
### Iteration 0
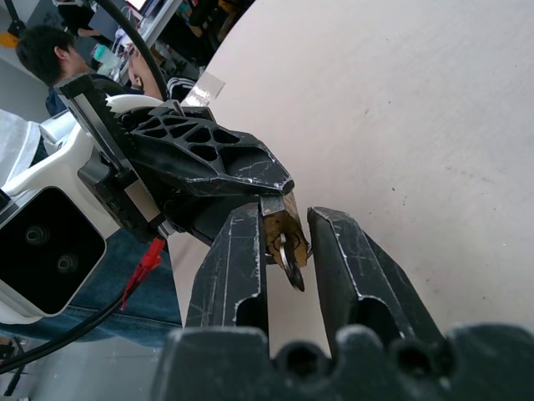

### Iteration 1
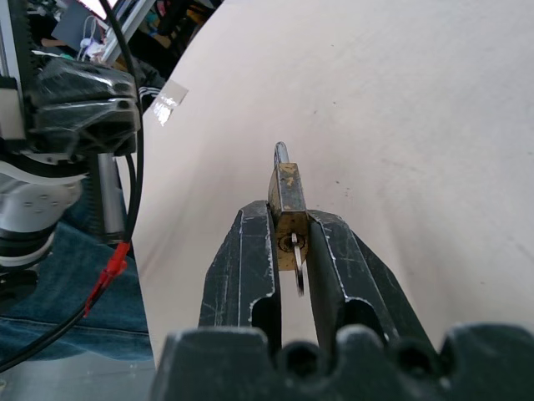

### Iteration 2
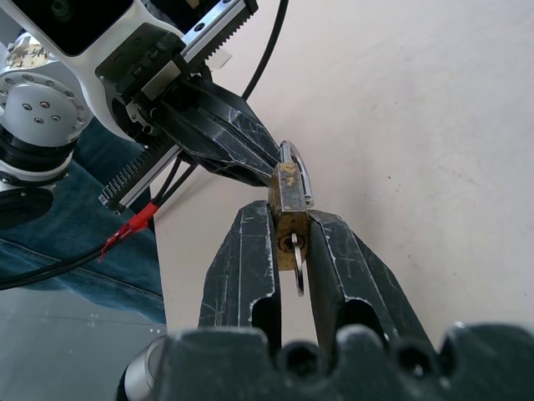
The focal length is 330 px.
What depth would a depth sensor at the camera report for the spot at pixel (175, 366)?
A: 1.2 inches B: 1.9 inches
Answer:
B
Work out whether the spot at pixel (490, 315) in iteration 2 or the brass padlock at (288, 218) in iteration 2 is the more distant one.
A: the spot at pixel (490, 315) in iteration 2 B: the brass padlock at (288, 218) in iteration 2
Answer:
A
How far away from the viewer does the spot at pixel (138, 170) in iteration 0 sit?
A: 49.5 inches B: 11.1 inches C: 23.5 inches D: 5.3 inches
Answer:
D
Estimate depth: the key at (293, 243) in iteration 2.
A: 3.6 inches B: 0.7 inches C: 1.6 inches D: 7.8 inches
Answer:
A
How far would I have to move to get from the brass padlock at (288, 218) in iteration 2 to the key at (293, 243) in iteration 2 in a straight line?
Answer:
0.3 inches.
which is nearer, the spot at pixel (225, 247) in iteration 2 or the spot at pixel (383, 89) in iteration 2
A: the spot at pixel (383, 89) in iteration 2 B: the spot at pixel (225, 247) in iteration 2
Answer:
B
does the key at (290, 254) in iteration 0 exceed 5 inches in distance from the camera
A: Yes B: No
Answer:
B
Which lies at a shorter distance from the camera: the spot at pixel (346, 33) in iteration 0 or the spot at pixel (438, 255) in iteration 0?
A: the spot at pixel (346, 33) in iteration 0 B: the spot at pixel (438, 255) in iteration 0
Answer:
B
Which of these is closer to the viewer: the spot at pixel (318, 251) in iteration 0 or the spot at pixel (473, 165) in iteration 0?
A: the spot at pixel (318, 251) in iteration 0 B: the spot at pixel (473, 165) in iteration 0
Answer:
A
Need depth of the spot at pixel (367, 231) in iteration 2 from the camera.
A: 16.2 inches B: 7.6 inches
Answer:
B
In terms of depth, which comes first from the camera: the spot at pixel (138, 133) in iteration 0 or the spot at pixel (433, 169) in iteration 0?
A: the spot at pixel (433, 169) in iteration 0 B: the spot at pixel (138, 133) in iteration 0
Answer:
B
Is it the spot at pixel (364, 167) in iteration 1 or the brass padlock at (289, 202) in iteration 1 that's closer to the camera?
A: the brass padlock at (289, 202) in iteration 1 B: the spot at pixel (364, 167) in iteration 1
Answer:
A
